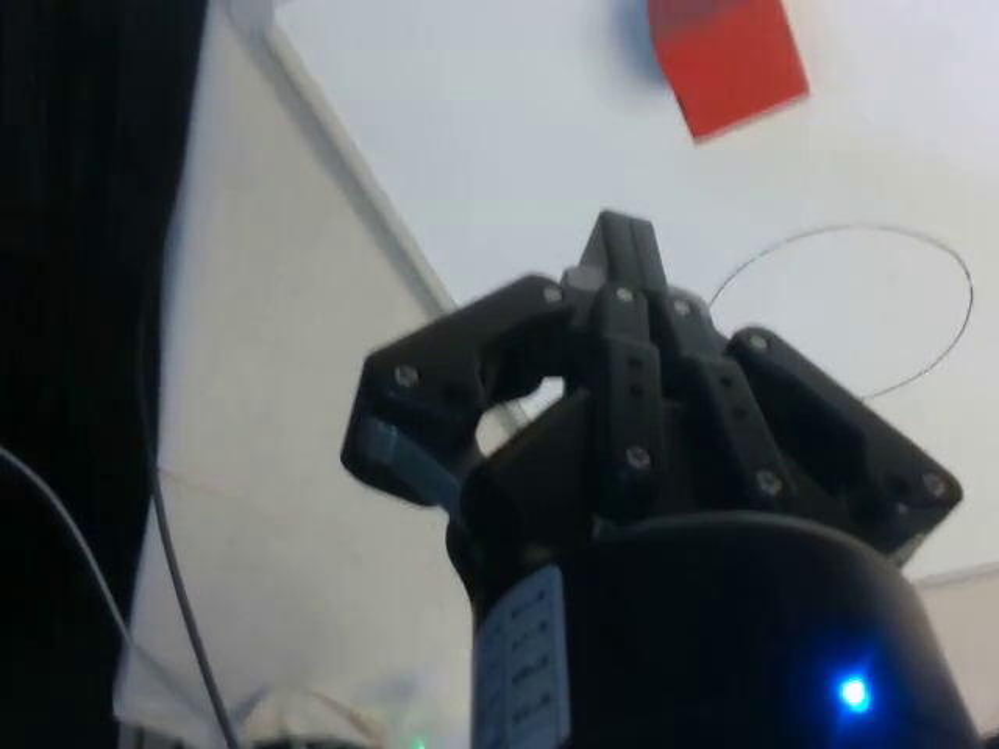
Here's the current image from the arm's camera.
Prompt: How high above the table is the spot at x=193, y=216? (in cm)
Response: 0 centimeters

